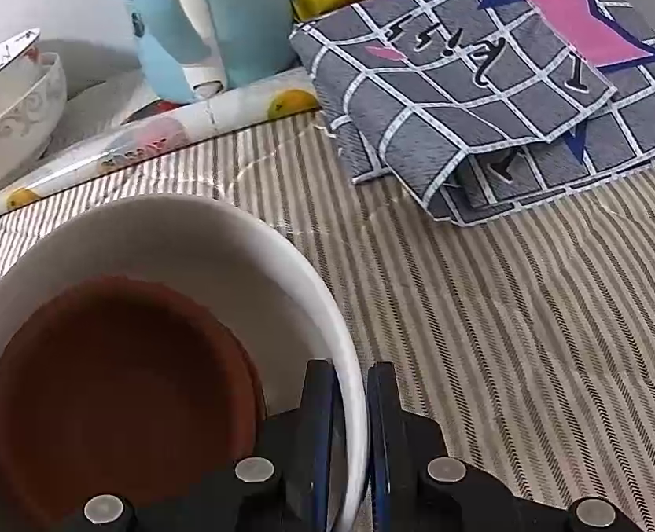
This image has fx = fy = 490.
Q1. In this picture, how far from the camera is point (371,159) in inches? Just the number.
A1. 11.6

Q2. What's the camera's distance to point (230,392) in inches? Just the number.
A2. 4.4

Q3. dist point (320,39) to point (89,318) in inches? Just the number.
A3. 9.9

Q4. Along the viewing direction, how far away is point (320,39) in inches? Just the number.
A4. 11.7

